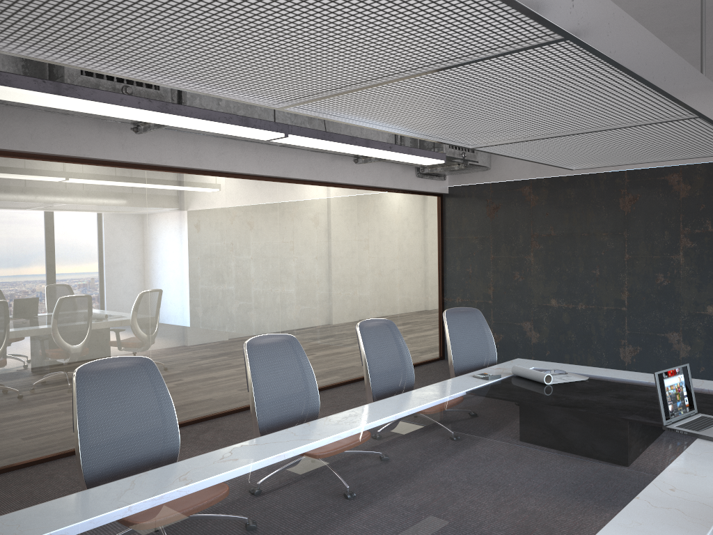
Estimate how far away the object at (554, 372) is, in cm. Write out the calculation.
Opposite edges: (545, 371), (567, 373)
Real span ~ 15.8 cm
Span in the image = sqrt((567 - 545)**2 + (373 - 371)**2) = 22 px
Focal length ~ 620 px
Depth = focal length * real span / span in the image = 620 * 15.8 / 22 = 445.3 cm
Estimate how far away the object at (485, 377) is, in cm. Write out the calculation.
Opposite edges: (473, 375), (501, 378)
Real span ~ 19.7 cm
Span in the image = sqrt((501 - 473)**2 + (378 - 375)**2) = 28 px
Depth = focal length * real span / span in the image = 620 * 19.7 / 28 = 436.2 cm
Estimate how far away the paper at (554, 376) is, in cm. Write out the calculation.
Opposite edges: (511, 370), (587, 379)
Real span ~ 53.3 cm
Span in the image = sqrt((587 - 511)**2 + (379 - 370)**2) = 77 px
Depth = focal length * real span / span in the image = 620 * 53.3 / 77 = 429.2 cm
